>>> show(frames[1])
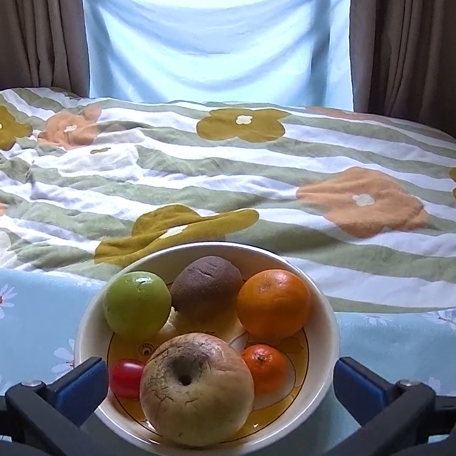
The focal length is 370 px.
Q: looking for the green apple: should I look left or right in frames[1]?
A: Left
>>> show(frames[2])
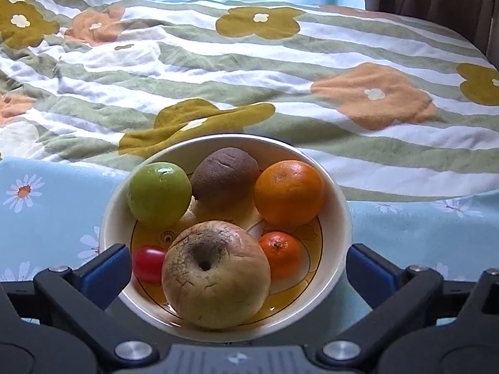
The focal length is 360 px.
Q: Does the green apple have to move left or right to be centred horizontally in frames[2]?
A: Right
